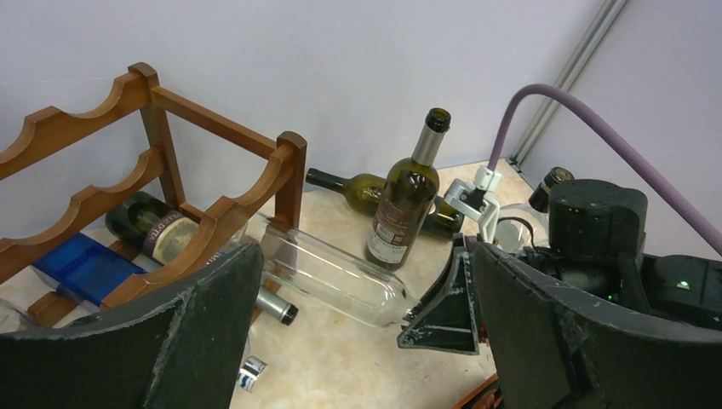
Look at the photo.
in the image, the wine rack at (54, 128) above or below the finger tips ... above
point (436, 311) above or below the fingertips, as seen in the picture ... below
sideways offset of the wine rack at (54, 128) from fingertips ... 0.305 m to the left
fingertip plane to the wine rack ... 0.203 m
